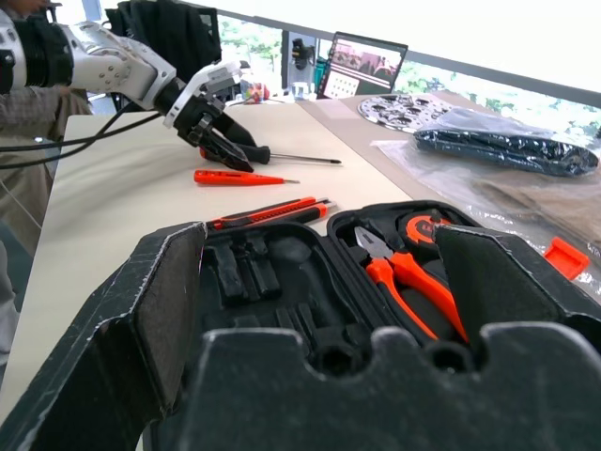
How far off is the surface at (377, 295) from whoever took this picture?
10.3 in.
Which has the lower depth value, the surface at (461, 313) or the surface at (32, 311)?
The surface at (461, 313).
How distant is the surface at (192, 283) from the surface at (377, 295)?
7.6 in.
